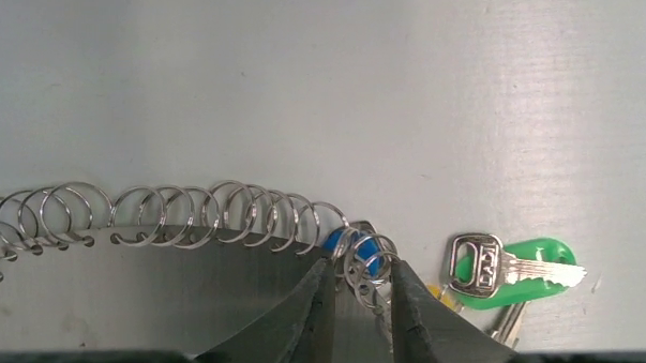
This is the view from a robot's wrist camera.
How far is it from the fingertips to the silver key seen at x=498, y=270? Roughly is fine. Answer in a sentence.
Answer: The straight-line distance between the gripper tips and the silver key seen at x=498, y=270 is 62 millimetres.
